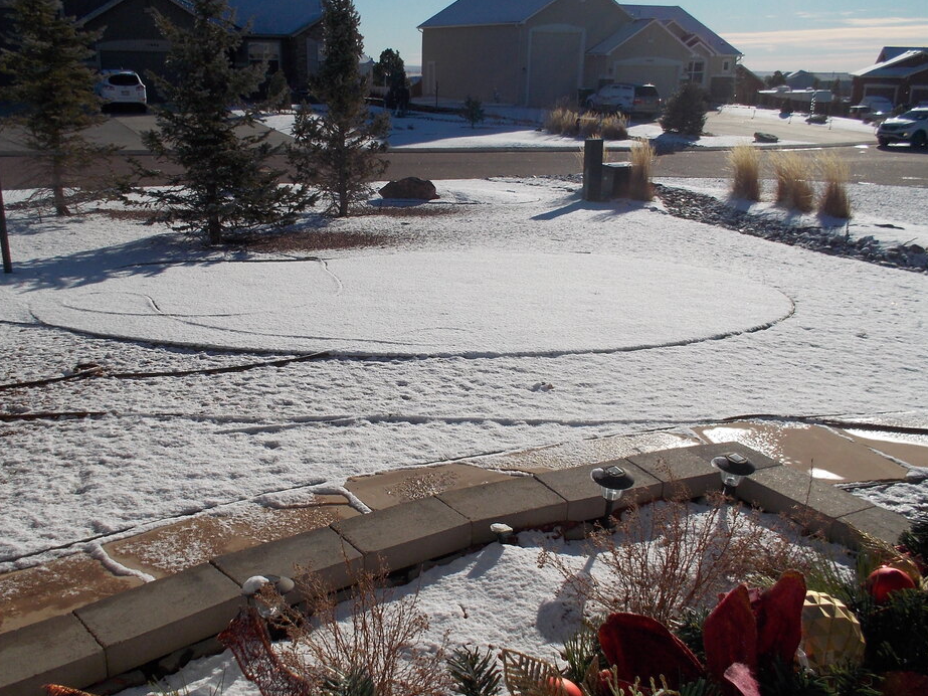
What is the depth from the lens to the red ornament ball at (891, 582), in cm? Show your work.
Edges: (867, 593), (910, 575)
Physical size across the view ≈ 6.3 cm
Size in pixels = √((910 − 867)² + (593 − 575)²) = 47 px
Focal length ≈ 910 px
Distance from the camera = focal length × physical size ÷ size in pixels = 910 × 6.3 ÷ 47 = 122.0 cm
